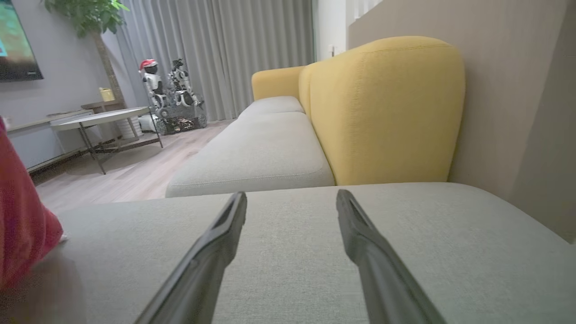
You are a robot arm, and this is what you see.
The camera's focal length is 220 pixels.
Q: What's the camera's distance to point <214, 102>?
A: Looking through the camera, point <214, 102> is about 3.78 m away.
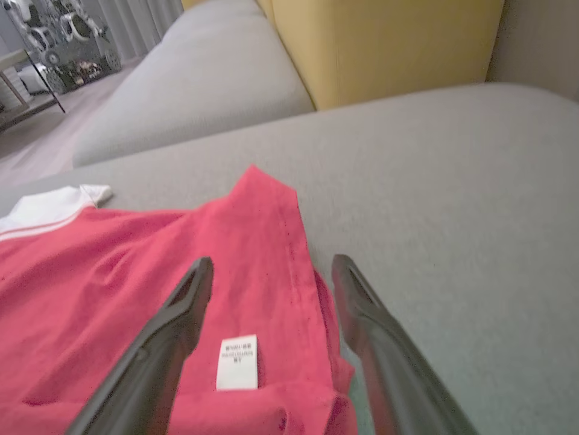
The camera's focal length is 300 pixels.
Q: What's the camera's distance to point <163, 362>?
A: Looking through the camera, point <163, 362> is about 0.07 m away.
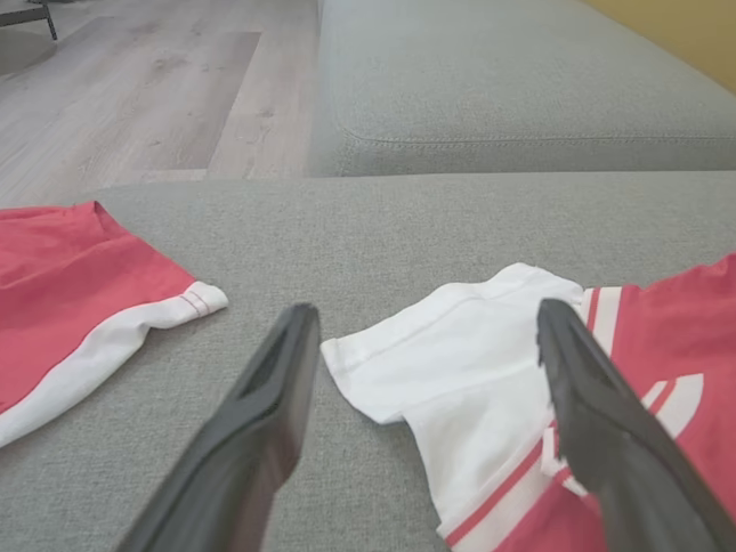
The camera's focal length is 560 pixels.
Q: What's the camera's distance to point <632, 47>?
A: Looking through the camera, point <632, 47> is about 0.80 m away.
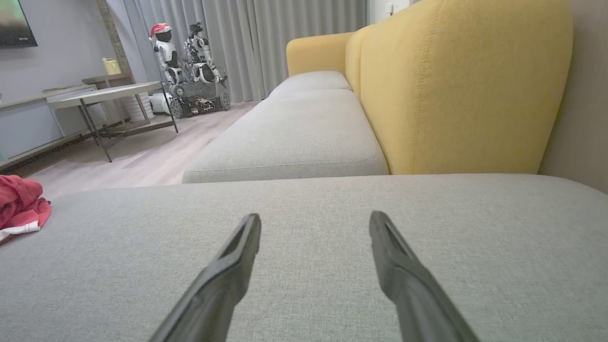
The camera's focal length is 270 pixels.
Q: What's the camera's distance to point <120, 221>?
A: Looking through the camera, point <120, 221> is about 0.42 m away.
